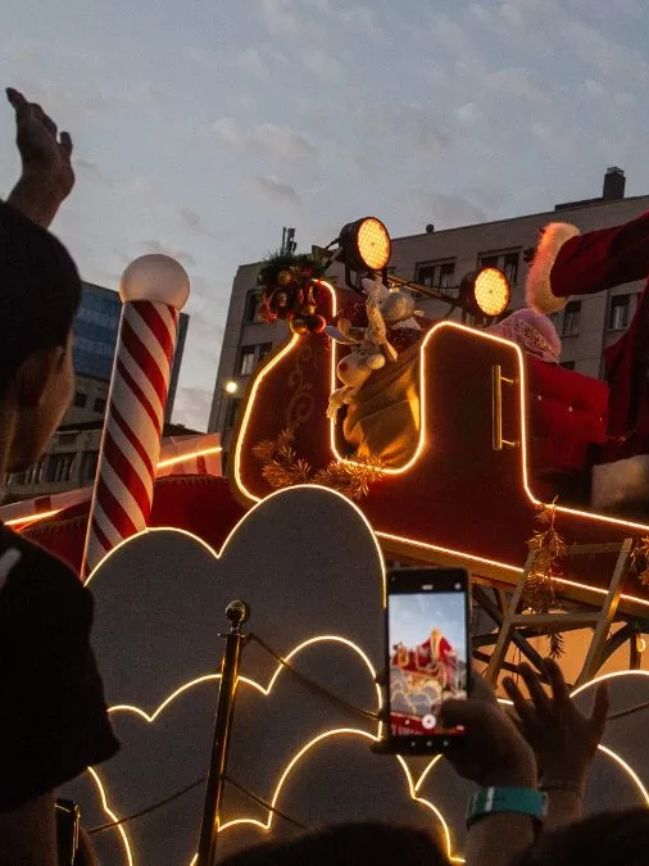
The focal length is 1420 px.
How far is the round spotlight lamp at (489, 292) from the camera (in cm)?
854.7
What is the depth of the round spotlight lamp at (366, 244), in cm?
748.4
